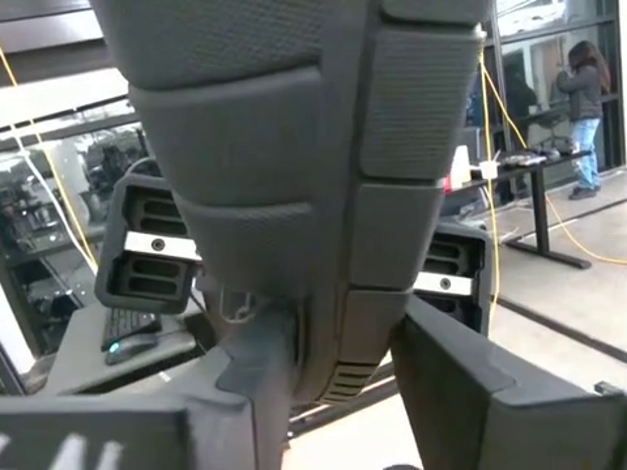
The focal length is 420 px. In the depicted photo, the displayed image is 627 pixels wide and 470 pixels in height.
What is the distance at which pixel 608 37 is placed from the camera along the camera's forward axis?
4.39 m

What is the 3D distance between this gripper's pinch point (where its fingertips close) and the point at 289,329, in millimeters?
29

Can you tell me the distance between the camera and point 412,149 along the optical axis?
2.85 inches

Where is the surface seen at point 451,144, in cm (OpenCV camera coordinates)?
(2.3, -1.5, 7.2)

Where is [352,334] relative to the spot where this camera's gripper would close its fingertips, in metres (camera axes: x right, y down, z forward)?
(0.000, 0.004, -0.012)

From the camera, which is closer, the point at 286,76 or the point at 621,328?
the point at 286,76

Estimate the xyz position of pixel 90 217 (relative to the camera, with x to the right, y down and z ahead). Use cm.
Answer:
(-194.0, -15.4, 364.1)

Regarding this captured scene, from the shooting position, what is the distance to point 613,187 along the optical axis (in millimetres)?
4369

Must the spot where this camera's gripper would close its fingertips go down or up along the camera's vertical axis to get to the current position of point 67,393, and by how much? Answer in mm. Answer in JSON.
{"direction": "down", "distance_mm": 348}

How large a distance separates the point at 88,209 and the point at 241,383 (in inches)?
160.36

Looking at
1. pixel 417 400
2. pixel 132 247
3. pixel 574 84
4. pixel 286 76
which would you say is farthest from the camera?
pixel 574 84

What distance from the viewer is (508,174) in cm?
288.7

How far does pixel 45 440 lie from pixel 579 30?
548.9 cm

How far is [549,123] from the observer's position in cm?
439.2

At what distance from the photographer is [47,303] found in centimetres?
360.2

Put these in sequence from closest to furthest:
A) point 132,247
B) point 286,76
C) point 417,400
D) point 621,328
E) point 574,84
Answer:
point 286,76
point 417,400
point 132,247
point 621,328
point 574,84

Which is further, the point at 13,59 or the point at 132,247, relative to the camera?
the point at 13,59

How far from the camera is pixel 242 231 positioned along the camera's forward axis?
84mm

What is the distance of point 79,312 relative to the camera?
1.46 metres

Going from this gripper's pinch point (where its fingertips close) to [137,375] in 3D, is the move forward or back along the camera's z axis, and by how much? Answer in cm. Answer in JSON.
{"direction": "forward", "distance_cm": 91.7}

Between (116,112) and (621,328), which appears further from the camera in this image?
(116,112)

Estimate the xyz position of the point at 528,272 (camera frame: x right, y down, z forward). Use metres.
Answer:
(1.591, 0.276, 3.151)

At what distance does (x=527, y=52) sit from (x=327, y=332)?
16.434 ft

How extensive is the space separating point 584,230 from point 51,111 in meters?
4.51

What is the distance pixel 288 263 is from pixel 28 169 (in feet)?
13.51

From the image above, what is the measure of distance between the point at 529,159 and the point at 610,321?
45.37 inches

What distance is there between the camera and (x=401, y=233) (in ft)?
0.27
